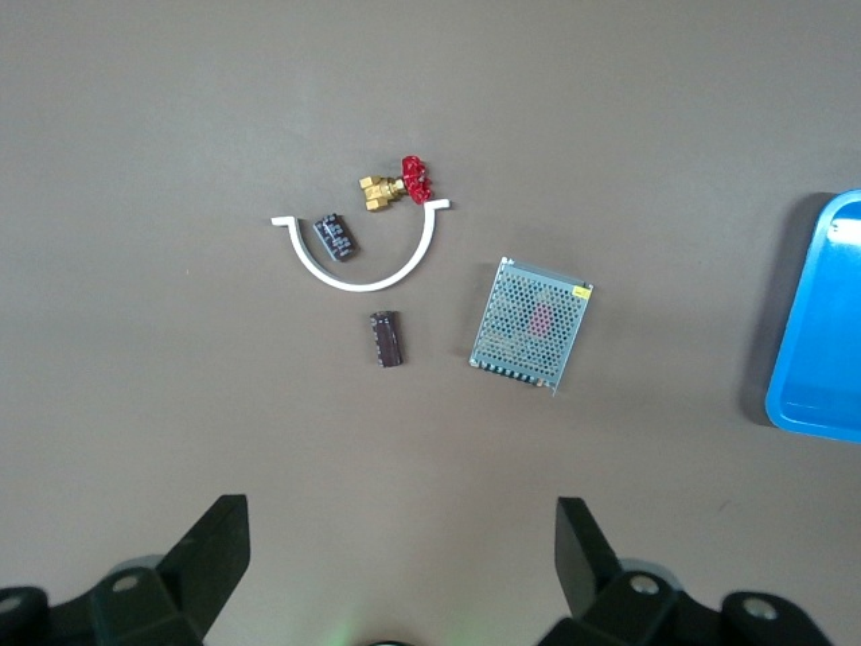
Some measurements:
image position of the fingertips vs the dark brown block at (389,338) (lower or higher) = Lower.
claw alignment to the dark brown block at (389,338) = 42 millimetres to the left; 13 millimetres up.
